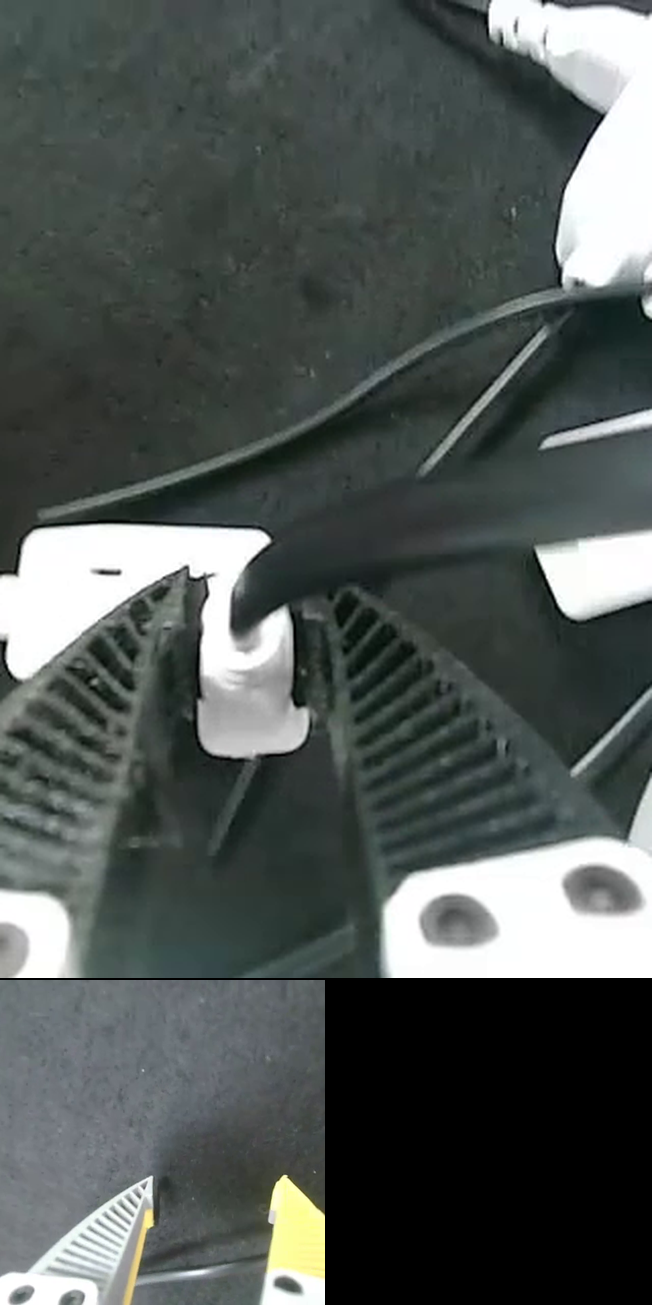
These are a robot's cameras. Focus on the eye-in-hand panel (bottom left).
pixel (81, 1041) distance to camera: 11 cm
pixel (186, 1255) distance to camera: 13 cm
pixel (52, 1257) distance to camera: 9 cm
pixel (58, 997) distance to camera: 11 cm
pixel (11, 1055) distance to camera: 12 cm
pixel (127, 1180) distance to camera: 13 cm
